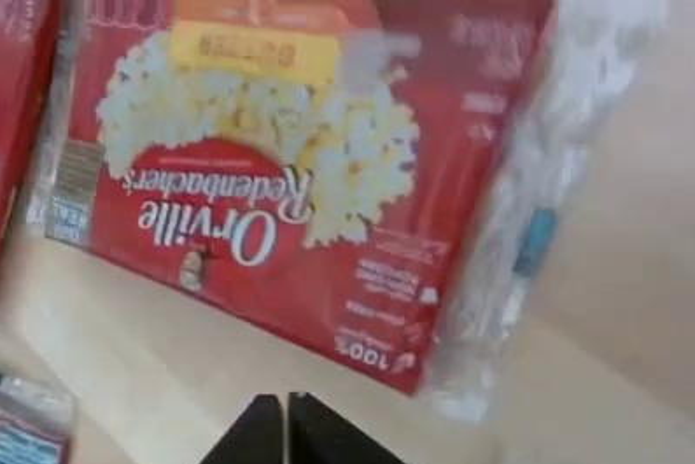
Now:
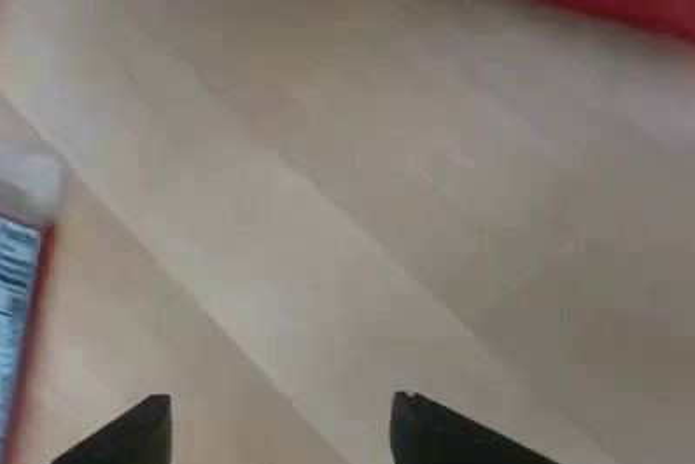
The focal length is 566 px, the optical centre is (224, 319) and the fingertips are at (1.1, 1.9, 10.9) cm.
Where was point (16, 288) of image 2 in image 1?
out of view
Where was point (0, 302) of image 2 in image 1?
out of view
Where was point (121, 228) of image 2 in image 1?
[115, 449]
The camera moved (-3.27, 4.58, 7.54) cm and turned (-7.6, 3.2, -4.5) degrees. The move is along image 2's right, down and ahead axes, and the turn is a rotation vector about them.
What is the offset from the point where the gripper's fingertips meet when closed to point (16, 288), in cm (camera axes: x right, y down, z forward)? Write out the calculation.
In image 1: out of view, so can't triangulate
Estimated depth ≈ 18.9 cm
Right of the camera = (x − centre x) × depth / focal length = (16 − 224) × 18.9 / 566 = -6.9 cm
Down from the camera = (y − centre y) × depth / focal length = (288 − 319) × 18.9 / 566 = -1.0 cm
Offset = (right, down, depth) − fingertips = (-6.9, -1.0, 18.9) − (1.1, 1.9, 10.9) = (-8.0, -2.9, 8.0) cm
Is that point where the fingertips would close? no
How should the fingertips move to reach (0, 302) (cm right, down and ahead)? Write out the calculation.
In image 1: out of view, so can't triangulate
Estimated depth ≈ 19.3 cm
Right of the camera = (x − centre x) × depth / focal length = (0 − 224) × 19.3 / 566 = -7.6 cm
Down from the camera = (y − centre y) × depth / focal length = (302 − 319) × 19.3 / 566 = -0.6 cm
Offset = (right, down, depth) − fingertips = (-7.6, -0.6, 19.3) − (1.1, 1.9, 10.9) = (-8.7, -2.5, 8.4) cm
Is that point where the fingertips would close? no
